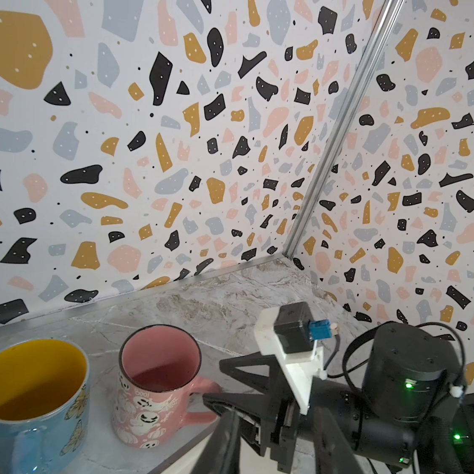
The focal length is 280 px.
[INFO] estimated depth of the blue mug at pixel <0, 434> (meters): 0.233
[INFO] jaw alignment to the blue mug at pixel <0, 434> (meters; count left and up as positive): 0.226, -0.131
